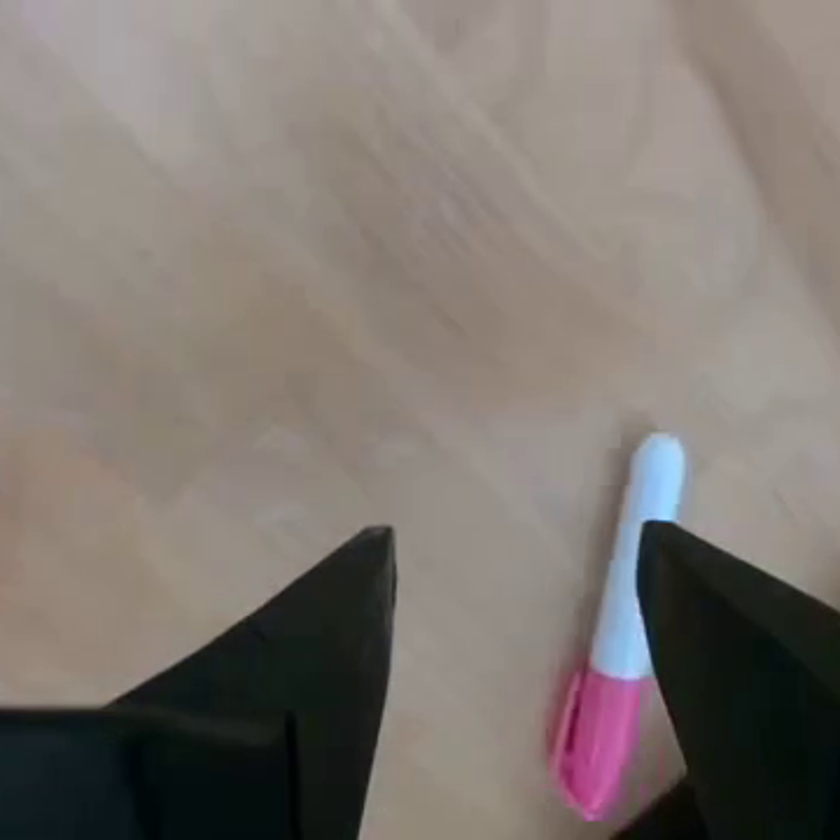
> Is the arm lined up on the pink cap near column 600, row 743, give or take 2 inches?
no
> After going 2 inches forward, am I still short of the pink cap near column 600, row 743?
no
